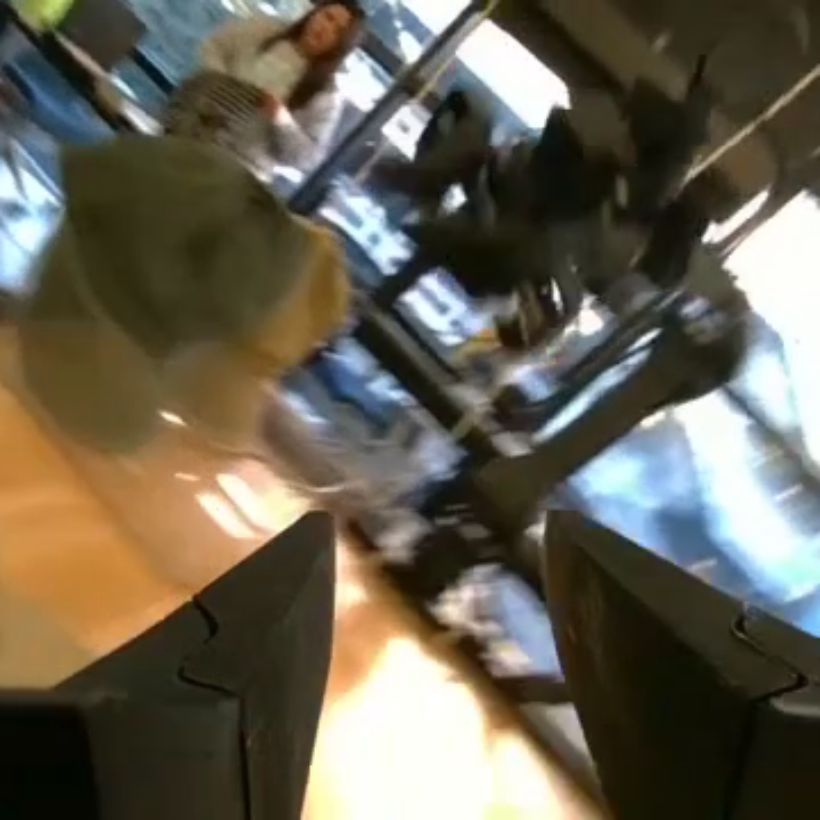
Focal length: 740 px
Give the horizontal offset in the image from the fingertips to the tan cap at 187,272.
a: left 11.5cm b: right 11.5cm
a
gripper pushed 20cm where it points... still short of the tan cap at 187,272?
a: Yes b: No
a
